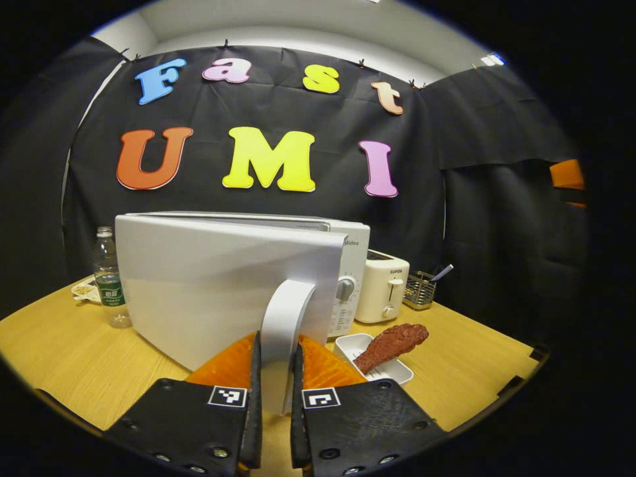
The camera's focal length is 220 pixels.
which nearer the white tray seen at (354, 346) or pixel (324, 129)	The white tray seen at (354, 346).
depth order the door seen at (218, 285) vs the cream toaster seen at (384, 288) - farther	The cream toaster.
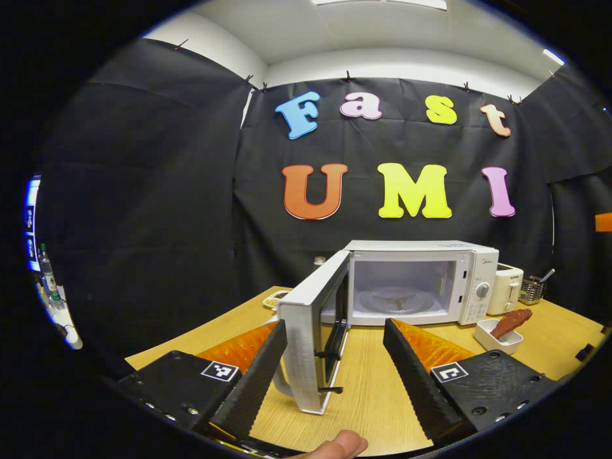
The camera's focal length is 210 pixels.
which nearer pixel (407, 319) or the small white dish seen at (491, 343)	The small white dish seen at (491, 343).
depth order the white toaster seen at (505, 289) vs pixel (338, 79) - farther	Pixel (338, 79).
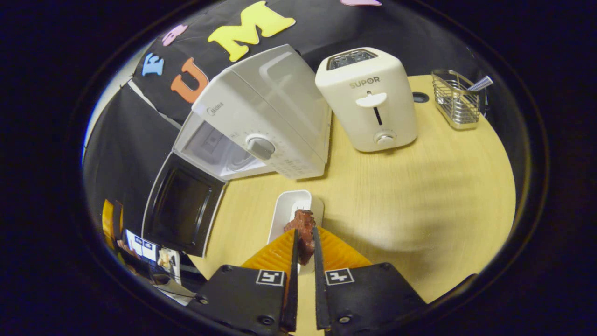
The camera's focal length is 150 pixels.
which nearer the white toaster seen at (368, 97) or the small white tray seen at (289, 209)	The white toaster.
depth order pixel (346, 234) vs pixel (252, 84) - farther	Pixel (346, 234).
